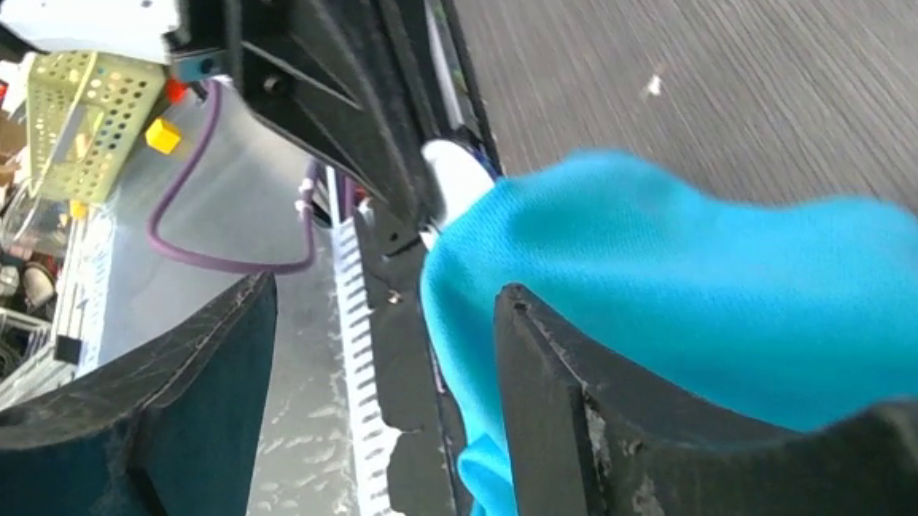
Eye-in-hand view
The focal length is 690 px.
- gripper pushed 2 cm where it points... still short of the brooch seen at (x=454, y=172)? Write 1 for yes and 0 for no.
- 1
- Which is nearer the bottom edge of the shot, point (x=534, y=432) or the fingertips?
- point (x=534, y=432)
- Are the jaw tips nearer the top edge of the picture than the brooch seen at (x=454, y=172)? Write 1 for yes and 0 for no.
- 0
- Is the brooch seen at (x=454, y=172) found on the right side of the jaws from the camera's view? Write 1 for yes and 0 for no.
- 1
